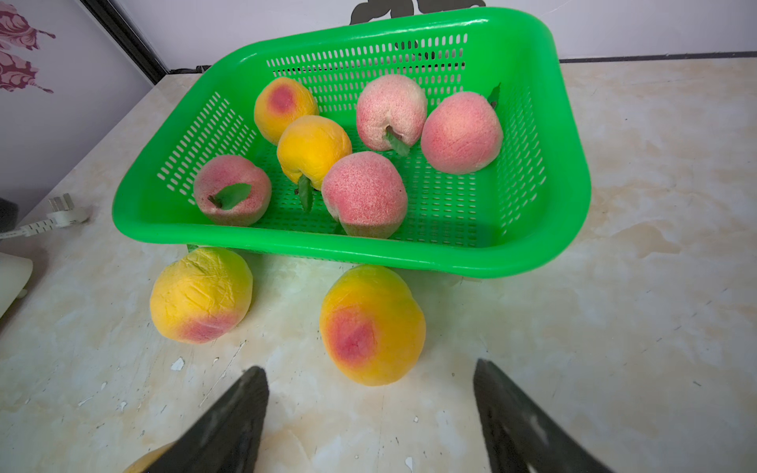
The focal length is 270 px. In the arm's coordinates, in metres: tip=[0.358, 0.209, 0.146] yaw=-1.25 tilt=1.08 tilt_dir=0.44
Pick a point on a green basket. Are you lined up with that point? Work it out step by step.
Green basket: pixel (490, 222)
Going straight down, the gripper lands at: (408, 405)
Offset right in the image: about 0.090 m
Offset up in the image: about 0.138 m
Image right, in the arm's axes = (cos(yaw), sin(yaw)) = (cos(-1.25), sin(-1.25)) = (0.315, -0.949)
Image up, in the arm's axes = (-sin(yaw), cos(yaw)) = (0.949, 0.315)
Move = offset right * image right + offset up * image up = 0.090 * (0.315, -0.949) + 0.138 * (0.949, 0.315) = (0.159, -0.042) m
Goal = tip + move = (0.358, 0.209) + (0.159, -0.042) = (0.517, 0.167) m
Length of the move = sqrt(0.159^2 + (-0.042)^2) = 0.164 m
Lined up (within 0.02 m)? 0.164 >= 0.02, so no
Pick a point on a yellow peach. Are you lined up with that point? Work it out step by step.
Yellow peach: pixel (371, 314)
Going straight down, the gripper lands at: (408, 405)
Offset right in the image: about -0.013 m
Offset up in the image: about 0.042 m
Image right, in the arm's axes = (cos(yaw), sin(yaw)) = (cos(-1.25), sin(-1.25)) = (0.315, -0.949)
Image up, in the arm's axes = (-sin(yaw), cos(yaw)) = (0.949, 0.315)
Move = offset right * image right + offset up * image up = -0.013 * (0.315, -0.949) + 0.042 * (0.949, 0.315) = (0.036, 0.026) m
Goal = tip + move = (0.358, 0.209) + (0.036, 0.026) = (0.394, 0.235) m
Length of the move = sqrt(0.036^2 + 0.026^2) = 0.044 m
Lined up (within 0.02 m)? 0.044 >= 0.02, so no
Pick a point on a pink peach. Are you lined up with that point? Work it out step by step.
Pink peach: pixel (364, 191)
Going straight down, the gripper lands at: (408, 405)
Offset right in the image: about -0.018 m
Offset up in the image: about 0.136 m
Image right, in the arm's axes = (cos(yaw), sin(yaw)) = (cos(-1.25), sin(-1.25)) = (0.315, -0.949)
Image up, in the arm's axes = (-sin(yaw), cos(yaw)) = (0.949, 0.315)
Move = offset right * image right + offset up * image up = -0.018 * (0.315, -0.949) + 0.136 * (0.949, 0.315) = (0.123, 0.060) m
Goal = tip + move = (0.358, 0.209) + (0.123, 0.060) = (0.481, 0.269) m
Length of the move = sqrt(0.123^2 + 0.060^2) = 0.137 m
Lined up (within 0.02 m)? 0.137 >= 0.02, so no
